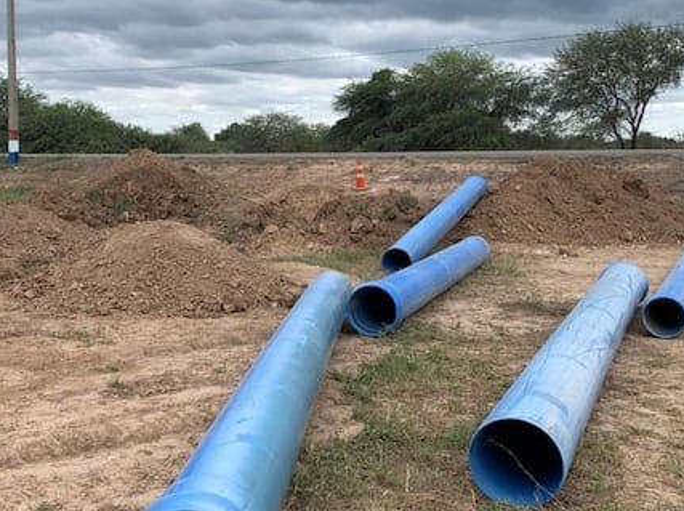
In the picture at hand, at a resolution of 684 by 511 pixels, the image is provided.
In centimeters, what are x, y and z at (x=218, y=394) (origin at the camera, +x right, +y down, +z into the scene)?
(-83, 93, 535)

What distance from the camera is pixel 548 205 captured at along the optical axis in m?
13.9

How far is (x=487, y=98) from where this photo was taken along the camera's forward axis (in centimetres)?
4248

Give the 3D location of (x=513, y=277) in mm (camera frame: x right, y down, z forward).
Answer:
(2088, 269, 10225)

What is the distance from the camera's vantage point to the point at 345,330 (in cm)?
741

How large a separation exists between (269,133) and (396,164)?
35.1m

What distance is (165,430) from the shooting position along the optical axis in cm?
472

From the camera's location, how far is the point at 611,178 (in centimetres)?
1469

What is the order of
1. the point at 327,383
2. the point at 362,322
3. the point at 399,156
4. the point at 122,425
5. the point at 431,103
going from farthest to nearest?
the point at 431,103, the point at 399,156, the point at 362,322, the point at 327,383, the point at 122,425

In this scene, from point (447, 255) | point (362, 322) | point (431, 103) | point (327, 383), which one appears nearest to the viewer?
point (327, 383)

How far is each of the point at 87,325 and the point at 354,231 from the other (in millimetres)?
6663

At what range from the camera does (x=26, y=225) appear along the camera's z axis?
12.4 m

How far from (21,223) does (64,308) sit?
518cm

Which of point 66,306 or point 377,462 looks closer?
point 377,462

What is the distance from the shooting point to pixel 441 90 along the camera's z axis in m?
41.9

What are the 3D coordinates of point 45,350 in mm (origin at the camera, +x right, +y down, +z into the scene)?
(-2440, 782, 6442)

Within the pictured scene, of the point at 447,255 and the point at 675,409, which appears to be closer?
the point at 675,409

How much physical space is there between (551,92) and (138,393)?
41382mm

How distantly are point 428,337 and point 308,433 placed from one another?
2.67 meters

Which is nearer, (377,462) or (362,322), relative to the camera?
(377,462)

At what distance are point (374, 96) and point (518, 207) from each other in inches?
1251

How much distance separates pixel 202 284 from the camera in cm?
824
